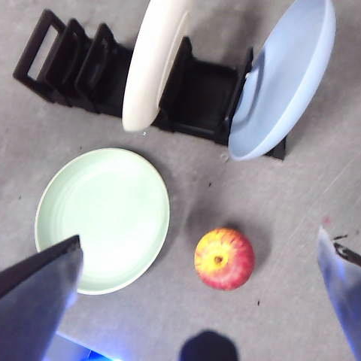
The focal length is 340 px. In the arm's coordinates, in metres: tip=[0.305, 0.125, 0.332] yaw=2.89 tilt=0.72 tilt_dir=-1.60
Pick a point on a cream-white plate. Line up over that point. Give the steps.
Cream-white plate: at (154, 60)
Where the gripper would land: (246, 277)
Offset right in the image ≈ -0.077 m
Offset up in the image ≈ 0.202 m
Image right, in the arm's axes = (cos(yaw), sin(yaw)) = (cos(2.89), sin(2.89)) = (-0.969, 0.249)
Image up, in the arm's axes = (-sin(yaw), cos(yaw)) = (-0.249, -0.969)
Move = offset right × image right + offset up × image up = -0.077 × (-0.969, 0.249) + 0.202 × (-0.249, -0.969) = (0.024, -0.215) m
New position = tip + move = (0.305, 0.125) + (0.024, -0.215) = (0.329, -0.090) m
Length of the move = √(0.024² + (-0.215)²) = 0.216 m
Lined up before moving (within 0.02 m)? 0.216 ≥ 0.02, so no
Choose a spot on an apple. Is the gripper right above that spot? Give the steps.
Apple: at (223, 259)
Where the gripper would land: (246, 277)
Offset right in the image ≈ -0.024 m
Offset up in the image ≈ 0.020 m
Image right, in the arm's axes = (cos(yaw), sin(yaw)) = (cos(2.89), sin(2.89)) = (-0.969, 0.249)
Image up, in the arm's axes = (-sin(yaw), cos(yaw)) = (-0.249, -0.969)
Move = offset right × image right + offset up × image up = -0.024 × (-0.969, 0.249) + 0.020 × (-0.249, -0.969) = (0.018, -0.025) m
New position = tip + move = (0.305, 0.125) + (0.018, -0.025) = (0.323, 0.100) m
Length of the move = √(0.018² + (-0.025)²) = 0.031 m
Lined up (within 0.02 m)? 0.031 ≥ 0.02, so no
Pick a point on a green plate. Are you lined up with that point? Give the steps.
Green plate: at (104, 218)
Where the gripper would land: (246, 277)
Offset right in the image ≈ -0.203 m
Offset up in the image ≈ 0.083 m
Image right, in the arm's axes = (cos(yaw), sin(yaw)) = (cos(2.89), sin(2.89)) = (-0.969, 0.249)
Image up, in the arm's axes = (-sin(yaw), cos(yaw)) = (-0.249, -0.969)
Move = offset right × image right + offset up × image up = -0.203 × (-0.969, 0.249) + 0.083 × (-0.249, -0.969) = (0.176, -0.131) m
New position = tip + move = (0.305, 0.125) + (0.176, -0.131) = (0.481, -0.006) m
Length of the move = √(0.176² + (-0.131)²) = 0.219 m
Lined up (within 0.02 m)? 0.219 ≥ 0.02, so no
